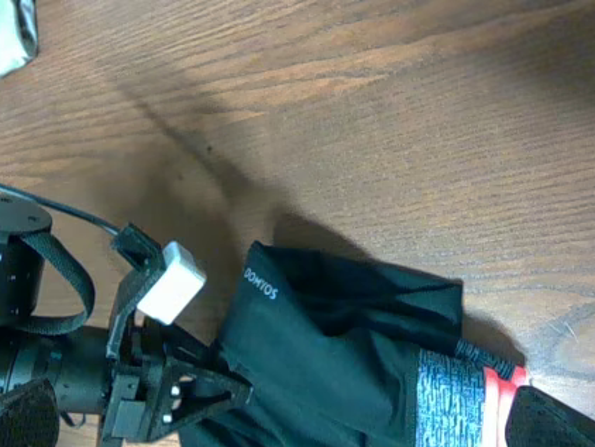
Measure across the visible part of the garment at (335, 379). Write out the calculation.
Real size ≈ 17.9 cm
Edge pixels: (219, 337), (480, 432)
Size in pixels = √((480 − 219)² + (432 − 337)²) = 278 px
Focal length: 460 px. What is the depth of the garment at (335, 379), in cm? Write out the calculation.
Distance from the camera = focal length × real size / size in pixels = 460 × 17.9 / 278 = 29.6 cm
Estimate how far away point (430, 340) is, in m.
0.31
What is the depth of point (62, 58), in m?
0.49
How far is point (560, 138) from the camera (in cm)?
29.3
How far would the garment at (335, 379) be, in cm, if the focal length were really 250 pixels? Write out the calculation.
Distance from the camera = focal length × real size / size in pixels = 250 × 17.9 / 278 = 16.1 cm
